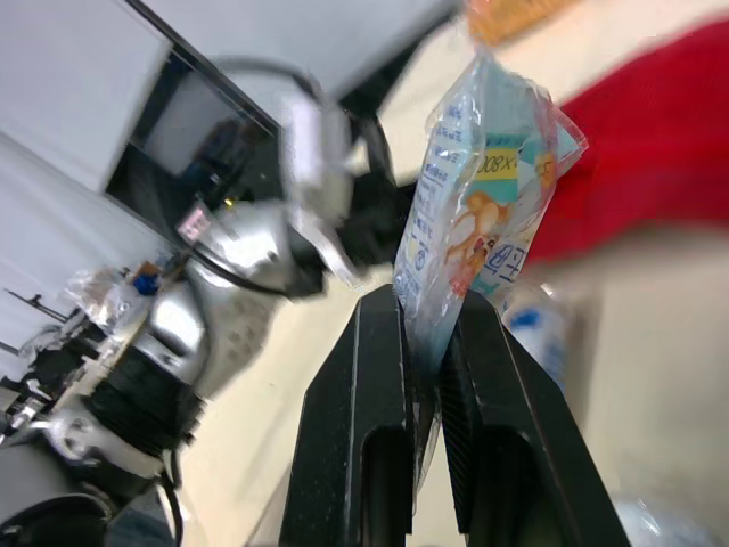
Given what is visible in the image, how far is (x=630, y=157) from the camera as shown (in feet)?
0.78

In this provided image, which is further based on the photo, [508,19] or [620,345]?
[508,19]

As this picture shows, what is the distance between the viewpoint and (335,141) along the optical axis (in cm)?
22.3

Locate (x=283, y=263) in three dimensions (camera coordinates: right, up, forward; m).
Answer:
(-0.049, 0.006, 0.264)

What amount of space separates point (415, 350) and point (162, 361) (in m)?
0.23

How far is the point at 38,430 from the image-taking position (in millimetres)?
249

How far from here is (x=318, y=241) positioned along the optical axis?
23.8 centimetres

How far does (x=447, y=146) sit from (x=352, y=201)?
17.1cm

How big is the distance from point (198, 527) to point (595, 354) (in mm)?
350

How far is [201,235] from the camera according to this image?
27.8 centimetres

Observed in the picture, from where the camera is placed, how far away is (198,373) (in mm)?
267

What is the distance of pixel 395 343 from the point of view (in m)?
0.07

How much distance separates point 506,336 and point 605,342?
16.5 cm

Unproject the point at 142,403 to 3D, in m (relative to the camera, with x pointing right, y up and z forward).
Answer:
(-0.130, -0.076, 0.258)

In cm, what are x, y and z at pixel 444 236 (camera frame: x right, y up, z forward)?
(1.2, 0.6, 6.8)

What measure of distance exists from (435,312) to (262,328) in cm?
23.5

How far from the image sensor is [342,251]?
24.5 centimetres

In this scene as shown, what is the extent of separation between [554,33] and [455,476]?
0.49 meters

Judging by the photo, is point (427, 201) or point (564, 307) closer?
point (427, 201)

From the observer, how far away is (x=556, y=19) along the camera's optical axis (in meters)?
0.45

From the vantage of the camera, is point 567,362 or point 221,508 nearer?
point 567,362

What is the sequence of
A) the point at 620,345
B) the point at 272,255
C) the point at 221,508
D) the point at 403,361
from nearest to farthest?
the point at 403,361 < the point at 620,345 < the point at 272,255 < the point at 221,508

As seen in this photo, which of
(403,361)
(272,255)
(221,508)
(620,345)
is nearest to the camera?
(403,361)
